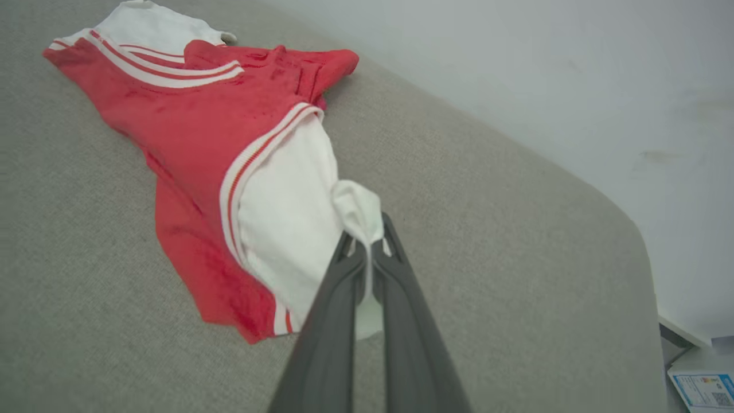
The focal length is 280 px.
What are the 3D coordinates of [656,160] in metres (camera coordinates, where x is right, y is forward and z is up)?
(0.479, 0.439, 0.070)

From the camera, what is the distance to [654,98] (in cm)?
38.9

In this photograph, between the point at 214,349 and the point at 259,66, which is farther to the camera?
the point at 259,66

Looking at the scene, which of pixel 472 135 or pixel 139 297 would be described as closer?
pixel 139 297

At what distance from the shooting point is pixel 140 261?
0.625ft

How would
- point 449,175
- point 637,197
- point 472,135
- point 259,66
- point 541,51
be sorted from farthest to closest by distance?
point 637,197, point 541,51, point 472,135, point 449,175, point 259,66

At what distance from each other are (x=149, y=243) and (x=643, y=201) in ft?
2.376

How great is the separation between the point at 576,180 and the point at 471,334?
11.95 inches

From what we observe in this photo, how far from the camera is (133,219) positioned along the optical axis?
20.1cm

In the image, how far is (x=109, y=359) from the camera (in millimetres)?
164

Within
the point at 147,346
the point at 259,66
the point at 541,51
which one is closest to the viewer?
the point at 147,346

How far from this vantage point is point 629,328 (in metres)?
0.264

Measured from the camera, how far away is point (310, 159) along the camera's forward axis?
0.136 metres

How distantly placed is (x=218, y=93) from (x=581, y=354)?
366mm

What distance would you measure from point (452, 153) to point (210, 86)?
0.818 ft

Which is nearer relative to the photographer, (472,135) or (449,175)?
(449,175)

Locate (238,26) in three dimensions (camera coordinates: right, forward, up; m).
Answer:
(-0.166, 0.358, 0.231)

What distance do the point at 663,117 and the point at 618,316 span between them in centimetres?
33.8

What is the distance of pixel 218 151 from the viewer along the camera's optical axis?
0.156 meters

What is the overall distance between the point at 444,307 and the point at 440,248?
51 millimetres

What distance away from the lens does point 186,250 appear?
191 mm

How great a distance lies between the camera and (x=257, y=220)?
0.127m

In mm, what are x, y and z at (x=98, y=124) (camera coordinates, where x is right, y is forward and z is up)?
(-230, 230, 68)
